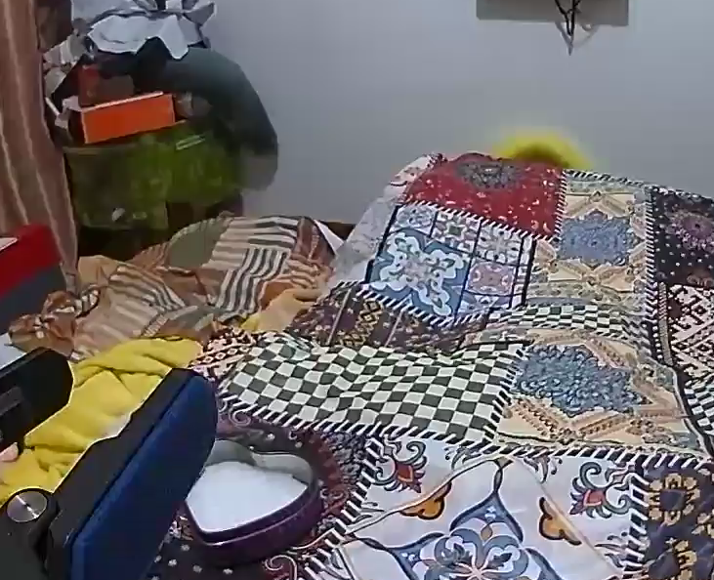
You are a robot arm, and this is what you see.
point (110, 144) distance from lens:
1.67m
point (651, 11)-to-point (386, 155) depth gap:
0.53m
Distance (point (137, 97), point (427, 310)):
1.23m
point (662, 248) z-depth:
0.79m
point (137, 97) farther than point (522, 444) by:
1.15m
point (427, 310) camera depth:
0.78m
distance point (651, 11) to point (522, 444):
1.35m
